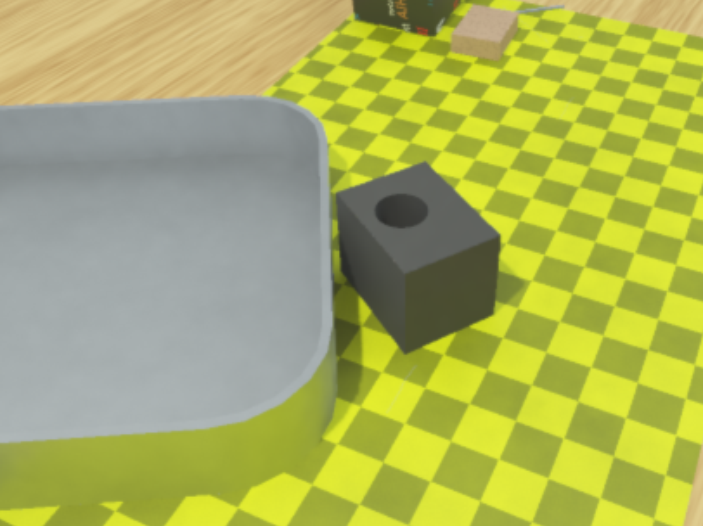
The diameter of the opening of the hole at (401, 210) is 3 centimetres.
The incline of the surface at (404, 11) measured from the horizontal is 80 degrees.
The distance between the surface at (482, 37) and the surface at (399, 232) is 31 centimetres.
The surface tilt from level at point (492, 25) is 0 degrees.
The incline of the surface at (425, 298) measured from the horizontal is 90 degrees.
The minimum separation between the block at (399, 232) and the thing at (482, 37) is 23 centimetres.
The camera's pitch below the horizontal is 43 degrees.
